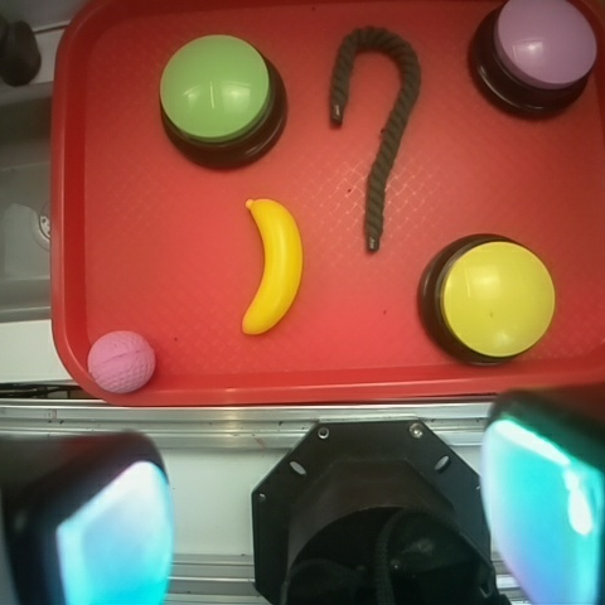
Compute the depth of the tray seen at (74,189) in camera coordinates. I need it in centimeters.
27.5 centimeters.

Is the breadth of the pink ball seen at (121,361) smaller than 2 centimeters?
Nope.

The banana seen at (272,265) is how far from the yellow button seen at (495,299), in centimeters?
13.8 centimeters.

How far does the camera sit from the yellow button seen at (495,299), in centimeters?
24.9 centimeters.

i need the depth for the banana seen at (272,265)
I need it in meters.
0.264 meters.

